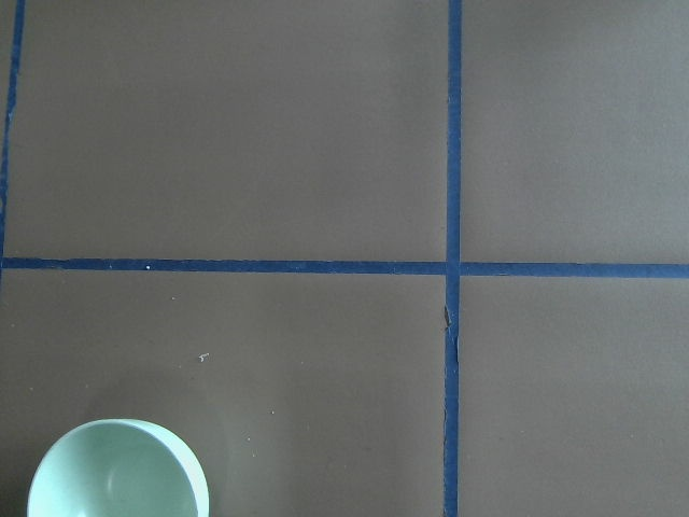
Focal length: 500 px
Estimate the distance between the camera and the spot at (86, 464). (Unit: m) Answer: 0.382
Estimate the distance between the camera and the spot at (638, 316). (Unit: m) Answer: 0.356
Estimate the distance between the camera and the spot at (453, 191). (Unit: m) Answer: 0.384
